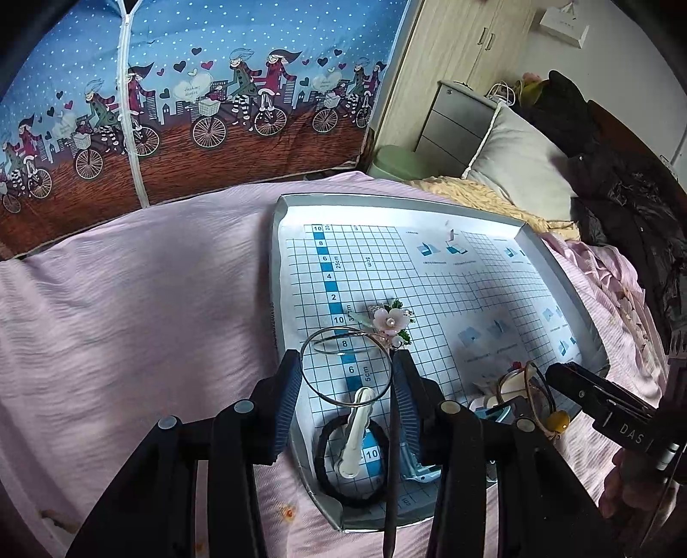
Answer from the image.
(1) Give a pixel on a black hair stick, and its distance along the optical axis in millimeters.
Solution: (390, 472), 117 millimetres
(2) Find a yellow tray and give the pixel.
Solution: I can't find the yellow tray in this picture.
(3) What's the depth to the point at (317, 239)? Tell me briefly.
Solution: 236 millimetres from the camera.
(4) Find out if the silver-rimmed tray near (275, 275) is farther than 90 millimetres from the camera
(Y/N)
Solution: Y
